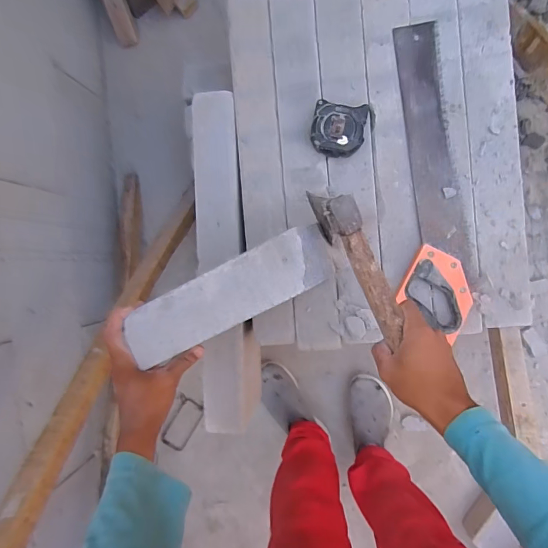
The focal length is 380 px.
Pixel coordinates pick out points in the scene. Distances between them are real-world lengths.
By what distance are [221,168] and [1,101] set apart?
1.412ft

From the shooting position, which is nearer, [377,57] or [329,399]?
[377,57]

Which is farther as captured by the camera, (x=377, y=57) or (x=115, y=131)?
(x=115, y=131)

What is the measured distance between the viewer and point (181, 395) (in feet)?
3.517

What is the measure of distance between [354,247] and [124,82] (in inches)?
36.13

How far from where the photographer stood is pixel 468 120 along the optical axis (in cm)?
60.0

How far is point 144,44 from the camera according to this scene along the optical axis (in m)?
1.021

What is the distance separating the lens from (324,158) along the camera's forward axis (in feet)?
2.075

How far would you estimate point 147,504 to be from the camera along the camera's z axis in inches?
15.18

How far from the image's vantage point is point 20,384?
0.692m

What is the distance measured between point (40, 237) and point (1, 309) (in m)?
0.169

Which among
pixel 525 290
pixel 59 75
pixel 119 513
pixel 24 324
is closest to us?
pixel 119 513

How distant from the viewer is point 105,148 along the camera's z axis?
1005 mm

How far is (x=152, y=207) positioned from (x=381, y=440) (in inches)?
34.15

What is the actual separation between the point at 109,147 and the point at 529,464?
1078 millimetres

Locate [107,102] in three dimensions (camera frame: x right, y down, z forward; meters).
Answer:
(-0.448, -0.461, 1.034)

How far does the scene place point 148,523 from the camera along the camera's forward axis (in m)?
0.375

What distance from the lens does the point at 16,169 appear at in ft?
2.362

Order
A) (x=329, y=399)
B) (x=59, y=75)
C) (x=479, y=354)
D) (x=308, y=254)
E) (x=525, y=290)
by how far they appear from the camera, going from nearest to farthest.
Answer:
(x=308, y=254) → (x=525, y=290) → (x=59, y=75) → (x=479, y=354) → (x=329, y=399)

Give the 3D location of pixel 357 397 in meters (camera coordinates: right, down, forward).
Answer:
(0.213, 0.317, 0.986)

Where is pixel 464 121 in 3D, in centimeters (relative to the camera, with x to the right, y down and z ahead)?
(29.9, -23.9, 60.1)

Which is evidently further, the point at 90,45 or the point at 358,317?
the point at 90,45

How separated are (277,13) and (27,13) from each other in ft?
1.718
